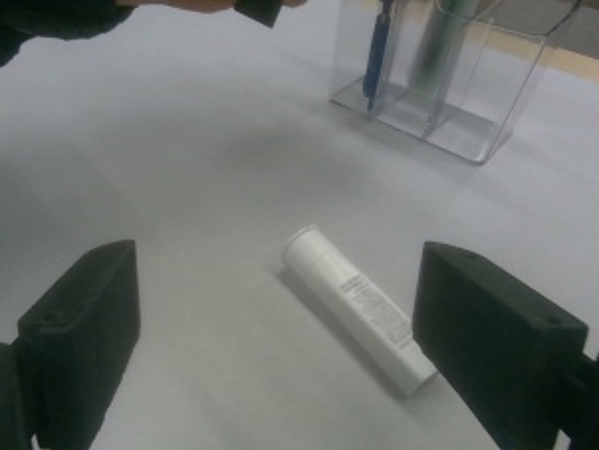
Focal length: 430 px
length the white tube located at x=375, y=322 please
Reply in plain English.
Answer:
The maximum extent of the white tube located at x=375, y=322 is roughly 8.7 centimeters.
I'm wondering whether the white tube located at x=375, y=322 is less wide than 1 centimeter. Return a boolean.
Answer:
False
Depth estimate for the white tube located at x=375, y=322, please. Reply in plain English.
Answer:
The depth of the white tube located at x=375, y=322 is 18.7 centimeters.
